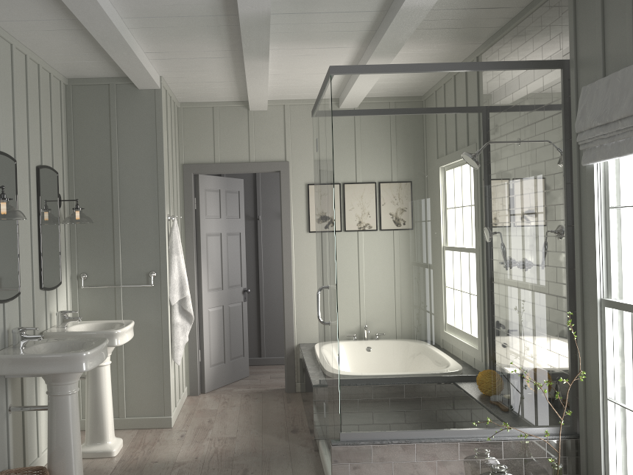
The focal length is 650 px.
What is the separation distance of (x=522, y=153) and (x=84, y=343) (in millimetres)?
2746

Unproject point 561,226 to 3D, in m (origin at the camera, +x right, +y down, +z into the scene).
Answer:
(1.25, -0.06, 3.42)

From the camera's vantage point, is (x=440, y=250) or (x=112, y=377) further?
(x=112, y=377)

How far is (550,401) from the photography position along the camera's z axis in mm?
3418

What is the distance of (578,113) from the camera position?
319 centimetres

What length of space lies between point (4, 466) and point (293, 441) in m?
1.98

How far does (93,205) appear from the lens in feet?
16.5

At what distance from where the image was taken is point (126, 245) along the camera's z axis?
505 cm

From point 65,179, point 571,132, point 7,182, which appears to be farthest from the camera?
point 65,179

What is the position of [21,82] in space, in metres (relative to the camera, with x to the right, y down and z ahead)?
(-1.89, -1.00, 4.06)

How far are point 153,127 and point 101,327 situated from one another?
1.60m

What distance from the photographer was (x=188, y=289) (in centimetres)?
524

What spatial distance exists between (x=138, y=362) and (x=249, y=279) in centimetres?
253

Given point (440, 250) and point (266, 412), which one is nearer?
point (440, 250)

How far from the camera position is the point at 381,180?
3340 mm

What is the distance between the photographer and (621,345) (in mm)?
3002

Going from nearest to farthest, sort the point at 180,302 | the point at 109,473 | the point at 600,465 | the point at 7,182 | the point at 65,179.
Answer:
the point at 600,465, the point at 7,182, the point at 109,473, the point at 65,179, the point at 180,302

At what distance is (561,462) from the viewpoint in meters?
3.38

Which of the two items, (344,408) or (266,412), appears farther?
(266,412)

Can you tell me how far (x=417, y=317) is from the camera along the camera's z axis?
3.36 m

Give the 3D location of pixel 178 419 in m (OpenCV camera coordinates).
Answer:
(-1.14, 1.51, 5.32)

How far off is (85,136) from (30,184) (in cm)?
99

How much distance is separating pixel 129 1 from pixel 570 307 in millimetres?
2787
